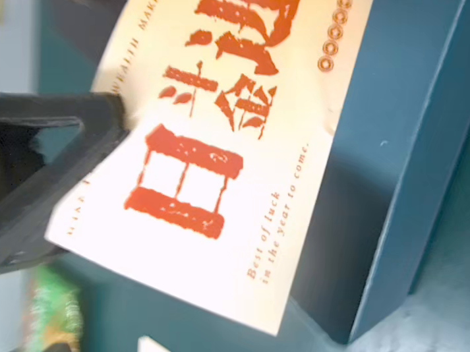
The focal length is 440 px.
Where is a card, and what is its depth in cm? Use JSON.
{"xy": [233, 47], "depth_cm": 17.5}
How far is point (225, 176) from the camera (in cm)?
16.6
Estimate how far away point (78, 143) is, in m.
0.167
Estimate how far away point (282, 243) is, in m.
0.160
